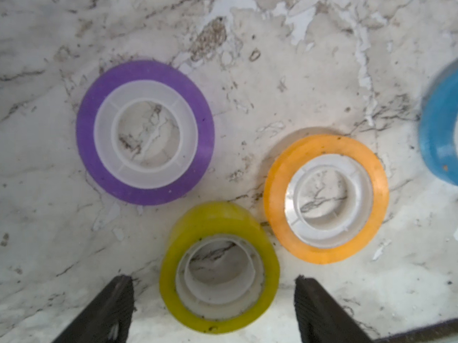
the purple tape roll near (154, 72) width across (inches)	2
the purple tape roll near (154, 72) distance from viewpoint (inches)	4
